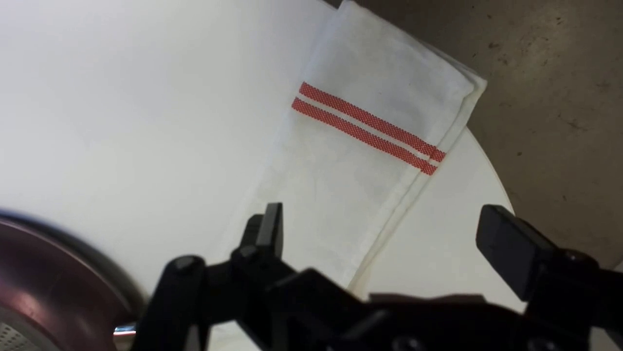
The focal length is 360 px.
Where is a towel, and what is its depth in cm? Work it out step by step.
Location: (350, 204)
Endpoints: (290, 113), (420, 193)
Span in pixels = sqrt((420 - 290)^2 + (193 - 113)^2) = 153 px
Real span ≈ 14.3 cm
Distance = focal length * real span / span in pixels = 360 * 14.3 / 153 = 33.6 cm
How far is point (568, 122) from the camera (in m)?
1.085
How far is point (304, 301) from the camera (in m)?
0.087
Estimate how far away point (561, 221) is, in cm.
121.6
